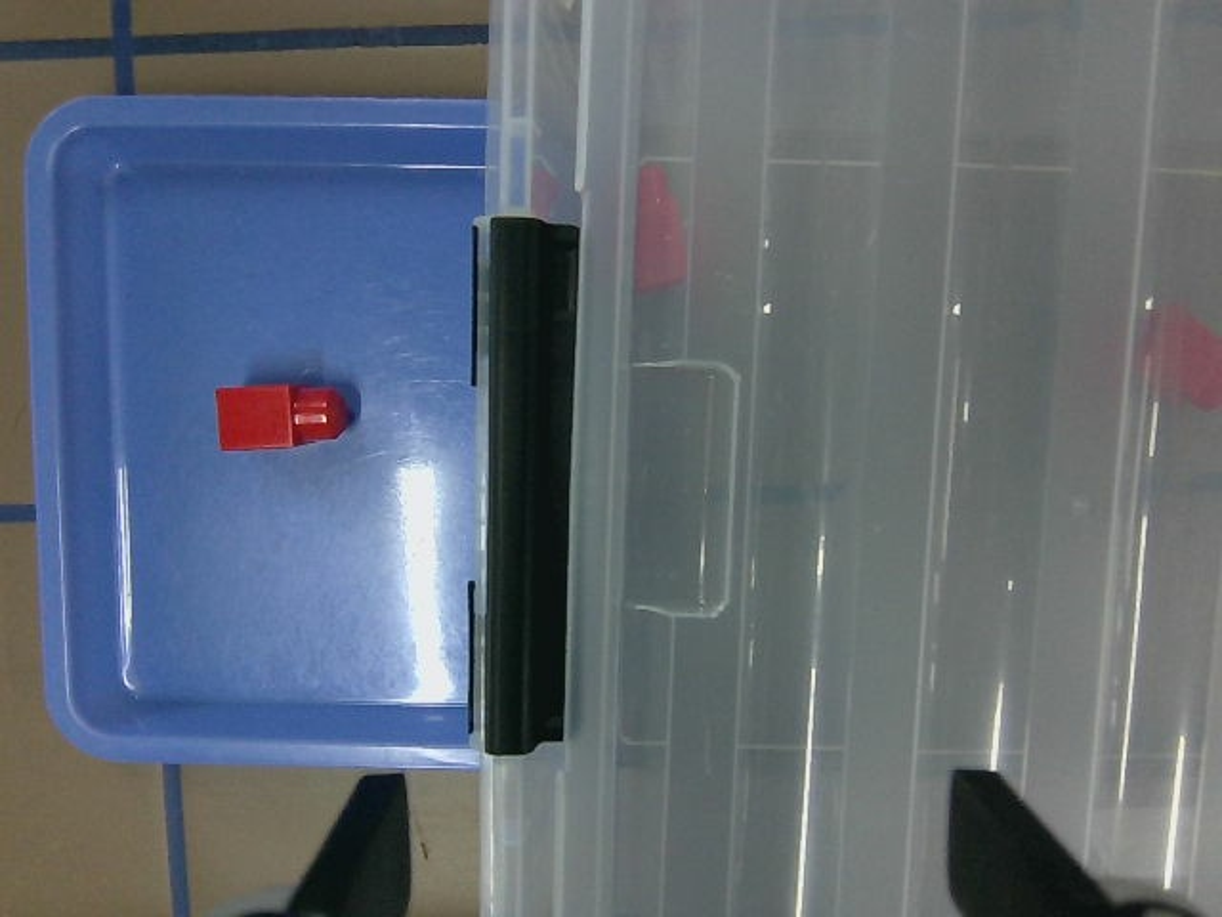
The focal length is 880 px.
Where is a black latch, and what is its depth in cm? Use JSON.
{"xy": [531, 253], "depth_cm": 28.8}
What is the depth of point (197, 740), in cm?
45.7
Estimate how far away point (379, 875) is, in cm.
12.6
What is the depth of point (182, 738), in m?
0.457
